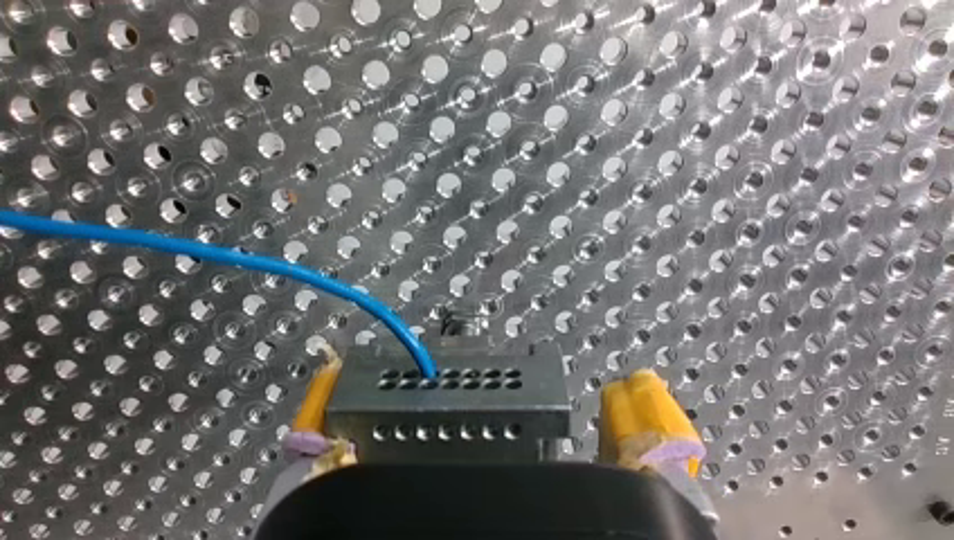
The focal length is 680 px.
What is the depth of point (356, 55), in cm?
22.7
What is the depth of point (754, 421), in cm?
29.1
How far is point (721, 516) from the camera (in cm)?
31.1
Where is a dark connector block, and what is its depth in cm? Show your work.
Position in the image: (451, 412)
Edges: (327, 405), (570, 405)
Apparent span = 570 - 327 = 243 px
Real span ≈ 4.7 cm
Distance = focal length × real span / apparent span = 680 × 4.7 / 243 = 13.2 cm
